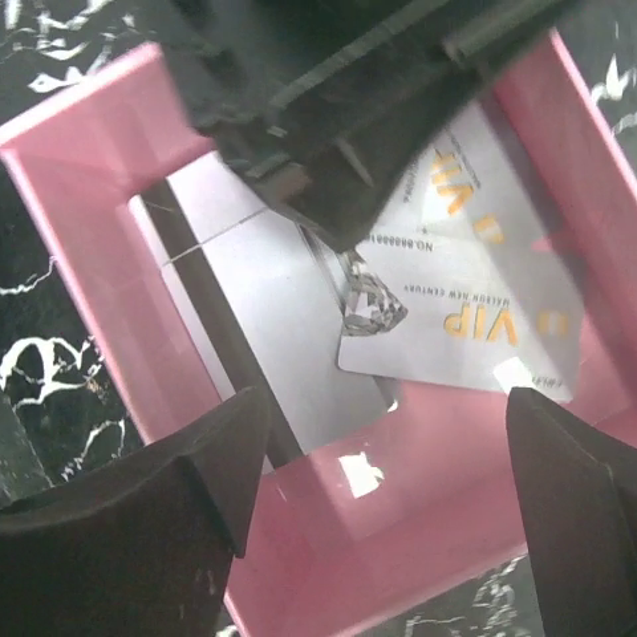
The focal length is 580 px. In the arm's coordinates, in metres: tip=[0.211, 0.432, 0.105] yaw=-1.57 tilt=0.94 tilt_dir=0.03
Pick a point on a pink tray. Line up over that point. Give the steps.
Pink tray: pixel (352, 558)
Where the gripper would land: (376, 383)
Gap right in the image ≈ -0.008 m
Gap up in the image ≈ -0.062 m
Image right, in the arm's axes = (cos(yaw), sin(yaw)) = (cos(-1.57), sin(-1.57)) = (0.001, -1.000)
Image up, in the arm's axes = (-sin(yaw), cos(yaw)) = (1.000, 0.001)
Move = gap right · image right + gap up · image up = -0.008 · (0.001, -1.000) + (-0.062) · (1.000, 0.001) = (-0.062, 0.008) m
New position = tip + move = (0.211, 0.432) + (-0.062, 0.008) = (0.149, 0.440) m
Distance to move = √((-0.062)² + 0.008²) = 0.063 m
Already lined up (within 0.02 m)? 0.063 ≥ 0.02, so no
